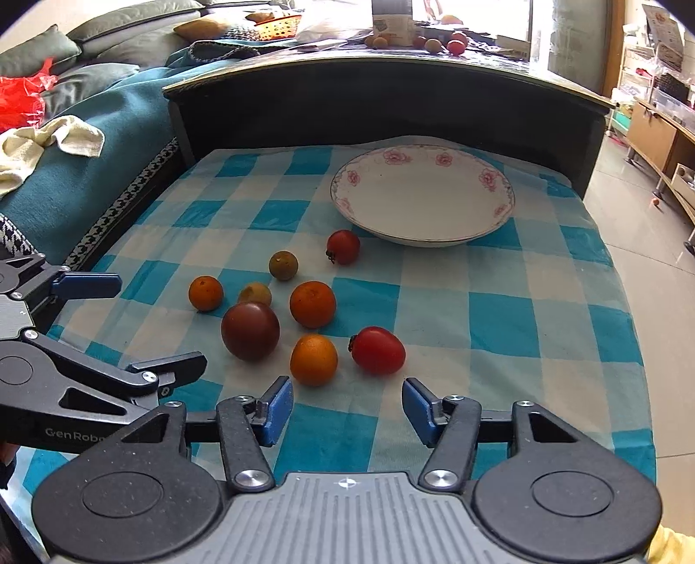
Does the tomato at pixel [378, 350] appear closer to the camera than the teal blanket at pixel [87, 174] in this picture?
yes
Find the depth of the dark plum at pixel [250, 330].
Around 21.1 cm.
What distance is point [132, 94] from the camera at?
Somewhere near 35.3 cm.
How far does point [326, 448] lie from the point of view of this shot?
The camera is 18.5 cm from point [326, 448].
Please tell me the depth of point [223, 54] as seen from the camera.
Looks like 59.1 cm.
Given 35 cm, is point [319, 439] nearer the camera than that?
yes
